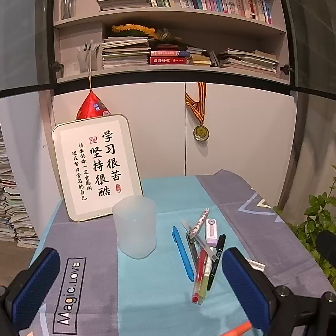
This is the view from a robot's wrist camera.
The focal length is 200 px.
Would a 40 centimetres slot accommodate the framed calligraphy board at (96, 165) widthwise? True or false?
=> true
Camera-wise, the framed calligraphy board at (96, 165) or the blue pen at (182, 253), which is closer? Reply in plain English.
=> The blue pen is closest.
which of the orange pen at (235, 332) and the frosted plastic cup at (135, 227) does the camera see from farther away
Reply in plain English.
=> My answer is the frosted plastic cup.
